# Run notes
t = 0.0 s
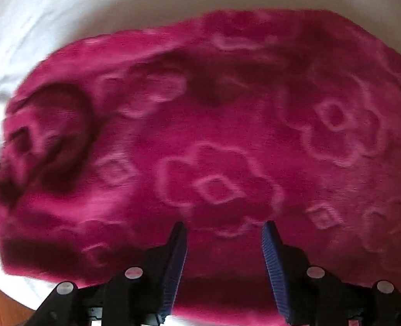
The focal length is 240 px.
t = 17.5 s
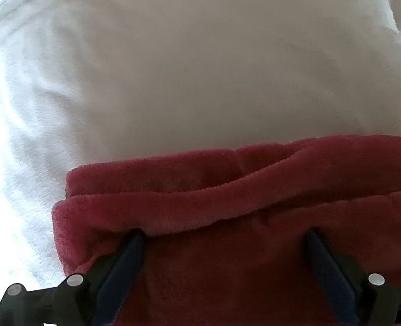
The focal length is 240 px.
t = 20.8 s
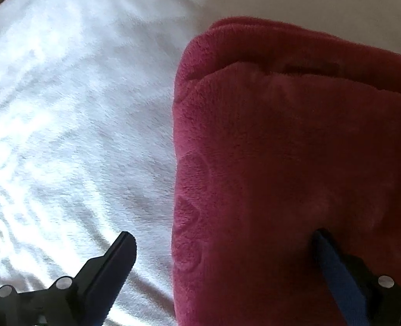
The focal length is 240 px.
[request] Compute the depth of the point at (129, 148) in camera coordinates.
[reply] It's roughly 0.221 m from the lens.
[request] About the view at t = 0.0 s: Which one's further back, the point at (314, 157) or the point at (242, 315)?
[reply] The point at (314, 157) lies farther out.
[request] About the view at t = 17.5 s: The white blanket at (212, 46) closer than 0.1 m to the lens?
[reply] Nope.
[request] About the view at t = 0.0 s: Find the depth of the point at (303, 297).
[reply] Its depth is about 0.063 m.
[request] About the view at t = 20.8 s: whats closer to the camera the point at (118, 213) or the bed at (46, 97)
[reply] Looks like the point at (118, 213).
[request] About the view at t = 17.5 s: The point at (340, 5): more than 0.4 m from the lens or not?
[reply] Nope.
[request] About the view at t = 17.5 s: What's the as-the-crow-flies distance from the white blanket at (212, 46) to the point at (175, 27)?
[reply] About 0.047 m apart.
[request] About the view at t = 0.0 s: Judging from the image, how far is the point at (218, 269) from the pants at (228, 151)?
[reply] About 0.095 m apart.
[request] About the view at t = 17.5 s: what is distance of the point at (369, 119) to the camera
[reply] Looks like 0.157 m.
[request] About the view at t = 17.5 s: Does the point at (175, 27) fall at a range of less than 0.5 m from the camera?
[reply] Yep.
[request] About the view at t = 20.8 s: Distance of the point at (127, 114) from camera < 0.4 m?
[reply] Yep.
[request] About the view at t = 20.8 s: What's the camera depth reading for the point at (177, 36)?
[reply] It's 0.234 m away.
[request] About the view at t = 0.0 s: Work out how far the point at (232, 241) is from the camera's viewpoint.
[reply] I'd say 0.186 m.
